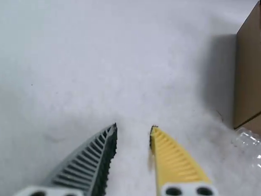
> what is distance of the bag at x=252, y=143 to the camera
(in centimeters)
17.5
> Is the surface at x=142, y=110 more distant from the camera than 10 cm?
Yes
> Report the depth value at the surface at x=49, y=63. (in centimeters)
20.1
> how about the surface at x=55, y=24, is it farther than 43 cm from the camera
No
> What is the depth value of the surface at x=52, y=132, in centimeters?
16.2
